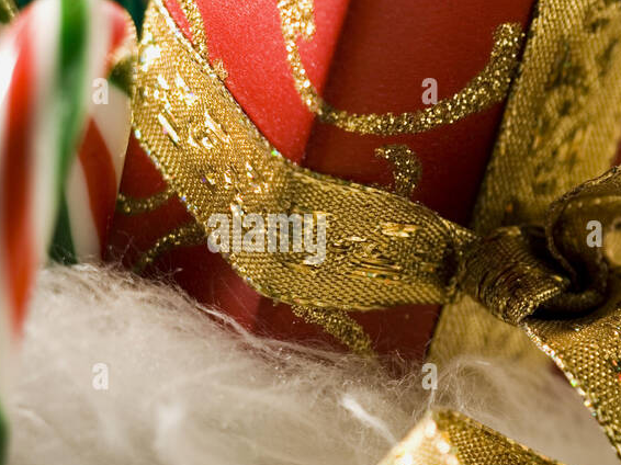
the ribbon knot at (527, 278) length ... 1.6 cm
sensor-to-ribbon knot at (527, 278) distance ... 18.2 cm
